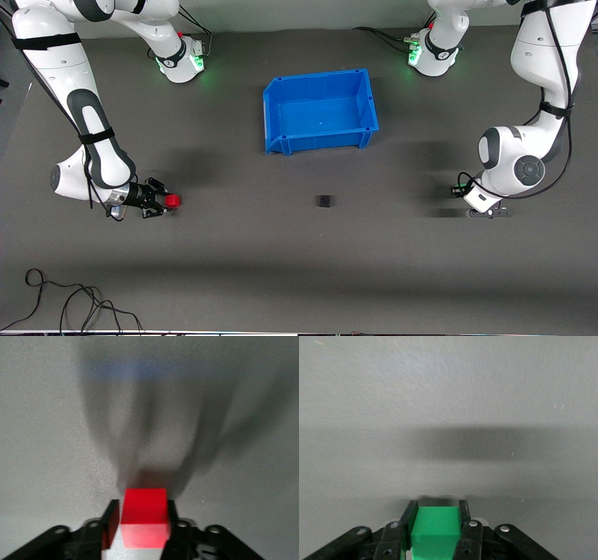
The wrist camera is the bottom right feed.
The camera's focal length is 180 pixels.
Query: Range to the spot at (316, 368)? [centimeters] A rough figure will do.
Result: Around 14cm.
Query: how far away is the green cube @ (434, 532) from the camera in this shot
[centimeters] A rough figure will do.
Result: Around 13cm.
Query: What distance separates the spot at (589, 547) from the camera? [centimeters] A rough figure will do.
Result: Around 17cm.
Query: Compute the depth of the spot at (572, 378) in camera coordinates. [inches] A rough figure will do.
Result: Around 5in.
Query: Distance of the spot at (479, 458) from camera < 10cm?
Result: No.
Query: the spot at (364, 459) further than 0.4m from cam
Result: No.
